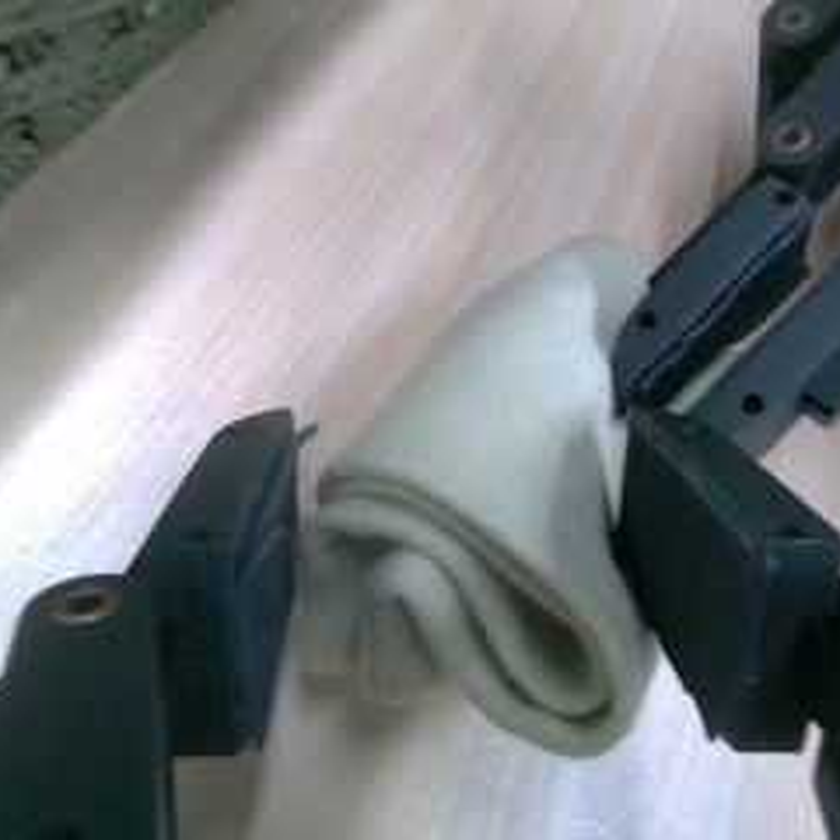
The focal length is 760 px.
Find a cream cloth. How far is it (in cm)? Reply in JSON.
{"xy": [463, 586], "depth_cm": 8.1}
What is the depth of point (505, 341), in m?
0.10
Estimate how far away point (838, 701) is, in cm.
6.5
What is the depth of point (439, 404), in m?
0.09
